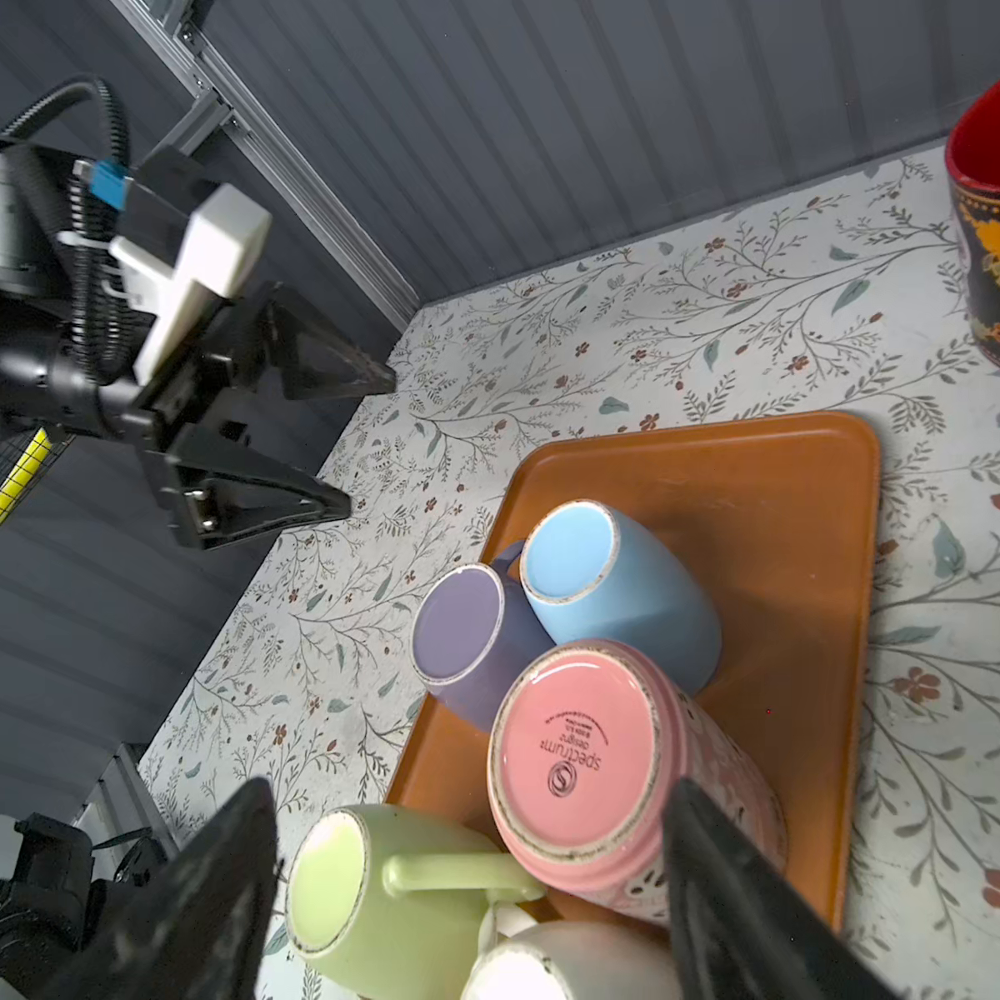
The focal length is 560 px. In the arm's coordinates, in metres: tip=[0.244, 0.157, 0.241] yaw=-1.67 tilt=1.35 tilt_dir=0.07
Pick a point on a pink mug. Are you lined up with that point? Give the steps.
Pink mug: pixel (572, 761)
Going straight down, the gripper lands at: (808, 993)
Error right in the picture ≈ -0.035 m
Error up in the picture ≈ 0.055 m
Picture right, in the arm's axes = (cos(yaw), sin(yaw)) = (cos(-1.67), sin(-1.67)) = (-0.099, -0.995)
Picture up, in the arm's axes = (-sin(yaw), cos(yaw)) = (0.995, -0.099)
Move = error right · picture right + error up · picture up = -0.035 · (-0.099, -0.995) + 0.055 · (0.995, -0.099) = (0.058, 0.029) m
Target = tip + move = (0.244, 0.157) + (0.058, 0.029) = (0.302, 0.186) m
Distance to move = √(0.058² + 0.029²) = 0.065 m
Lined up (within 0.02 m)? 0.065 ≥ 0.02, so no
